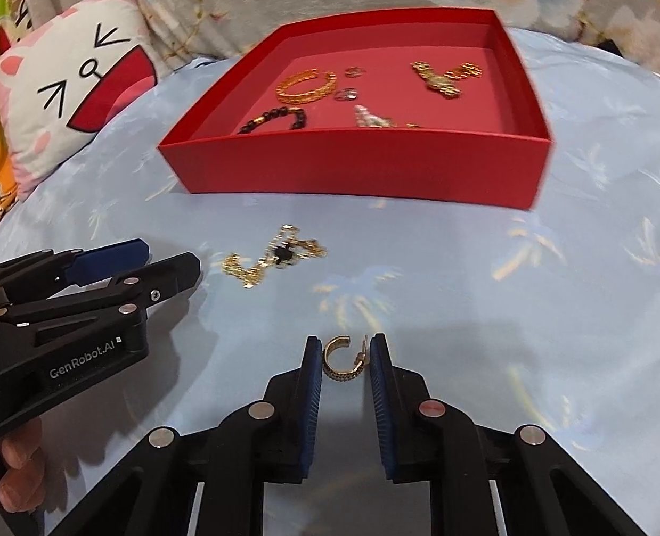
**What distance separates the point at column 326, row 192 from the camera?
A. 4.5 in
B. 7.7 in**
B

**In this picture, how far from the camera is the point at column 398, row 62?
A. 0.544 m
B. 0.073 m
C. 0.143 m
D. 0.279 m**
D

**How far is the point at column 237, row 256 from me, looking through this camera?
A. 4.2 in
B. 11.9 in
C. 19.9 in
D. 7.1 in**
D

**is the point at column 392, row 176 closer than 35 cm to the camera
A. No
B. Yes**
B

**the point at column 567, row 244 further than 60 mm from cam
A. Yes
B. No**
A

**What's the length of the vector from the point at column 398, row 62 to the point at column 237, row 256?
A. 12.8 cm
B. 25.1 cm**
B

